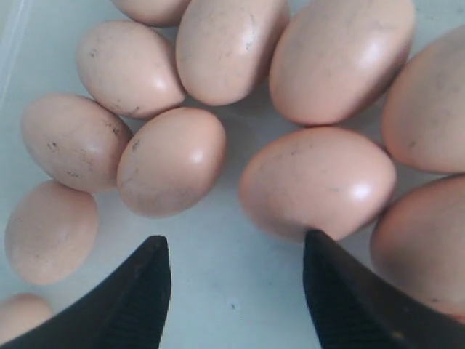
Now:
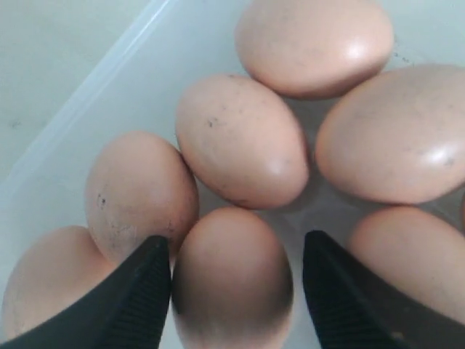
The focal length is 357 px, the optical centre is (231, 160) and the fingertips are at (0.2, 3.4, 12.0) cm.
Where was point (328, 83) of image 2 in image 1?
[173, 9]
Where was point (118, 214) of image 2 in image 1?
[69, 154]
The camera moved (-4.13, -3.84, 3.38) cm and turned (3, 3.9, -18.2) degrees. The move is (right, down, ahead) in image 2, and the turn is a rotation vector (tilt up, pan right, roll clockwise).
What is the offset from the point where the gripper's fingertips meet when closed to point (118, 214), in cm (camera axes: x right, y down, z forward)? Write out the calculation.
Same point in image 1: (69, 154)
Lens distortion: small
Corrected for the turn = (69, 154) rotated by (-3, -3.9, 18.2) degrees = (47, 117)
Parallax in y = 117 − 214 = -97 px
Pixels from centre = 117 − 160 = -43 px
Depth = (focal length × move down − pixels from centre × move ahead) ÷ parallax = (357 × (-3.84) − (-43) × 3.38) ÷ (-97) = (-1370.88 − (-145.34)) ÷ (-97) = -1225.54 ÷ (-97) = 12.6 cm
Right of the camera = (x − centre x) × depth ÷ focal length = (118 − 231) × 12.6 ÷ 357 = -4.0 cm
Down from the camera = (y − centre y) × depth ÷ focal length = (214 − 160) × 12.6 ÷ 357 = 1.9 cm
Offset = (right, down, depth) − fingertips = (-4.0, 1.9, 12.6) − (0.2, 3.4, 12.0) = (-4.2, -1.5, 0.6) cm
Between the fingers? maybe
